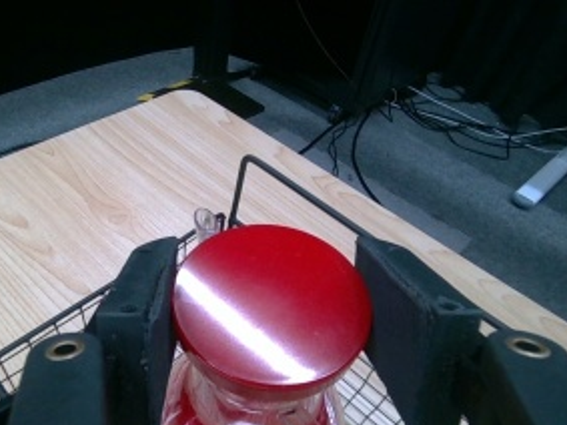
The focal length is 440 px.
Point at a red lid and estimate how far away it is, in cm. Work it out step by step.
Position in the image: (271, 301)
Edge pixels: (176, 299), (369, 322)
Apparent size = sqrt((369 - 176)^2 + (322 - 299)^2) = 194 px
Actual size: about 3.5 cm
Depth = focal length * actual size / apparent size = 440 * 3.5 / 194 = 7.9 cm
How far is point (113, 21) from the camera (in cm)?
150.2
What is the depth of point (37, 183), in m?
0.369
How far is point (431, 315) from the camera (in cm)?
6.8
